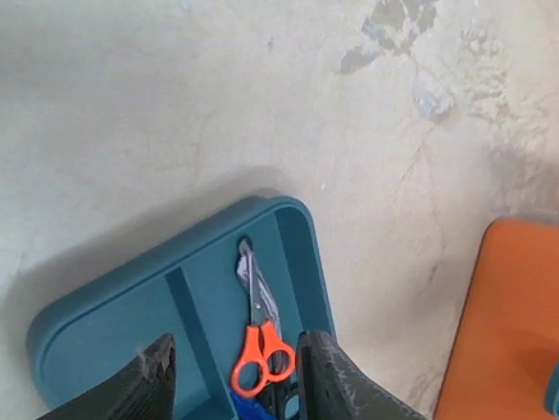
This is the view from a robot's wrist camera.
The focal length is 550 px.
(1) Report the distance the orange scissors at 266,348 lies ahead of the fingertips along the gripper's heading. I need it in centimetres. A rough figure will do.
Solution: 10
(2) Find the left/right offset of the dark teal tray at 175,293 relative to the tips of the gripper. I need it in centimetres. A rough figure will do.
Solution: left by 4
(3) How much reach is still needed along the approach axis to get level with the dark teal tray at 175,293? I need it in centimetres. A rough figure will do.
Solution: 9
